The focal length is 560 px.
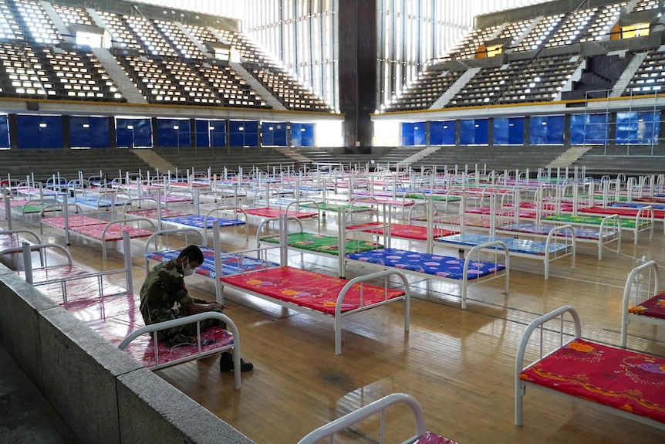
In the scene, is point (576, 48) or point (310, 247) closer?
point (310, 247)

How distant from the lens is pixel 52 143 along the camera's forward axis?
24.9 metres

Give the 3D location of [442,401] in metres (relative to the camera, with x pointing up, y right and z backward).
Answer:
(-1.23, 0.75, -3.82)

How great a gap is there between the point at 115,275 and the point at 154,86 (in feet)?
74.1

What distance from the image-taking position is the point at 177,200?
556 inches

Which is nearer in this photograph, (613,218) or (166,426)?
(166,426)

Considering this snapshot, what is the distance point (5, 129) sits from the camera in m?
23.4

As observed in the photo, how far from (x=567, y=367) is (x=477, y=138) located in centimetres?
2752

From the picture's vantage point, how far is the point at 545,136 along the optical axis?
27312 millimetres

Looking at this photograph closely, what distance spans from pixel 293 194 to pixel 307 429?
1222 centimetres

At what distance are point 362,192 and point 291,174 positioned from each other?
25.4ft

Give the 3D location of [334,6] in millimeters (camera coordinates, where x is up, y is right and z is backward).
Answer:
(12525, 112, -32469)

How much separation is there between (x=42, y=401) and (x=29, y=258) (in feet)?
5.32

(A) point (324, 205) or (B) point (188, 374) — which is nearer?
(B) point (188, 374)

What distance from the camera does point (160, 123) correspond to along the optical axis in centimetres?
2789

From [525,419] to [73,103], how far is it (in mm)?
22923

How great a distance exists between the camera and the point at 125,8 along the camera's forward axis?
3531 centimetres

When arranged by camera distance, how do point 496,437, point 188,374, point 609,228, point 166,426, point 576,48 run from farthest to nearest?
point 576,48 → point 609,228 → point 188,374 → point 496,437 → point 166,426

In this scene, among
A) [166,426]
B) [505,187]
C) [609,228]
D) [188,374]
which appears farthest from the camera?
[505,187]

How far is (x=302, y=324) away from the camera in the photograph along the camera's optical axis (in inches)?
218

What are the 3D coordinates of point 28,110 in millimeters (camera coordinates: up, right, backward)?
(4370, -11859, -21797)

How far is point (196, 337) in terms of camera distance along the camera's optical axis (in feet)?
13.4

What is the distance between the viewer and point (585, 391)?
10.3 ft
